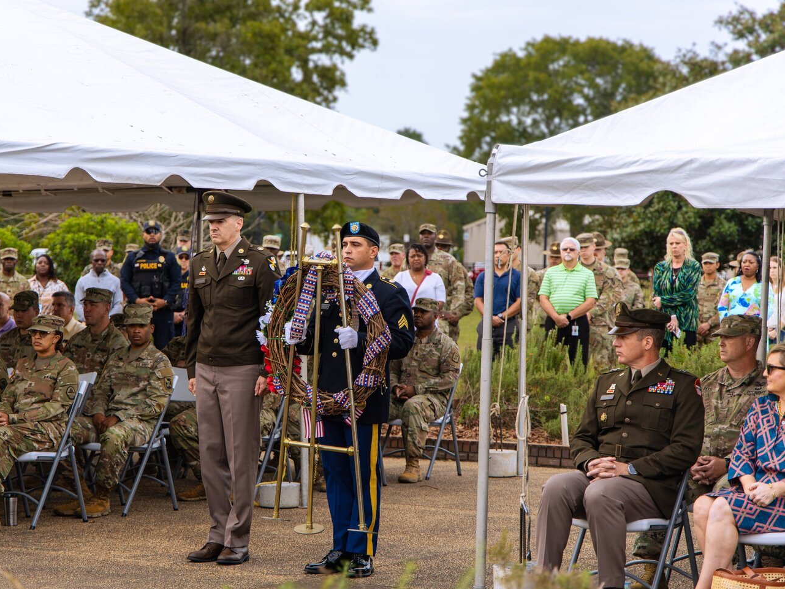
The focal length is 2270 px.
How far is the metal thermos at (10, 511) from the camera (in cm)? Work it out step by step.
Edges: (11, 496), (11, 526)
Actual size across the view: about 19.8 cm
Apparent size = 526 - 496 = 30 px
Depth = focal length * actual size / apparent size = 2270 * 19.8 / 30 = 1498.2 cm
